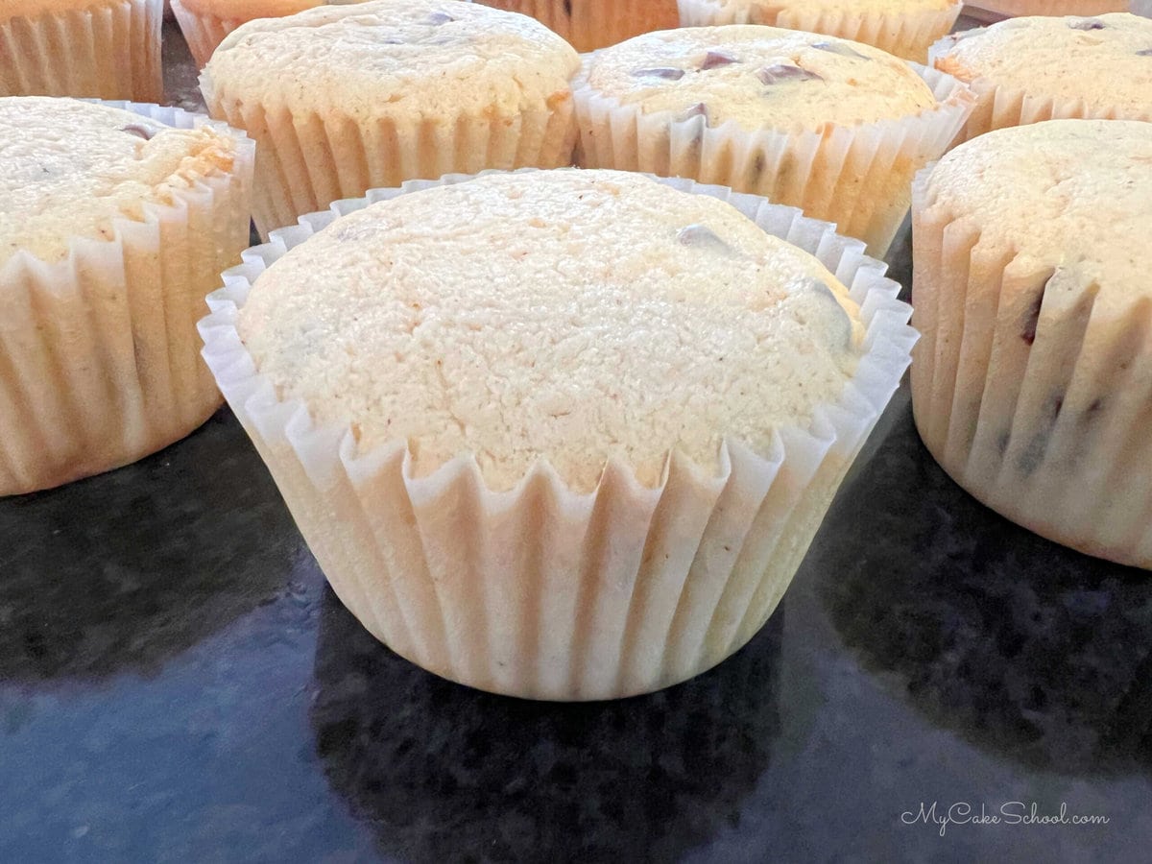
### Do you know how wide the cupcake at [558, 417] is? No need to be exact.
approx. 66 millimetres

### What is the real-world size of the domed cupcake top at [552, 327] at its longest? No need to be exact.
approx. 65 millimetres

